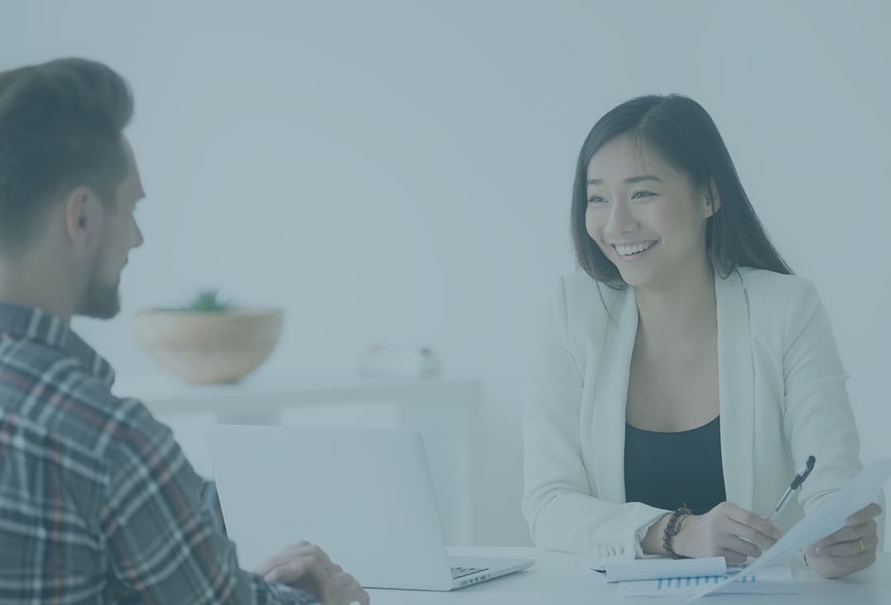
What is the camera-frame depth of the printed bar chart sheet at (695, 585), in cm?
269.6
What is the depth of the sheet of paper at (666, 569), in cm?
273.5
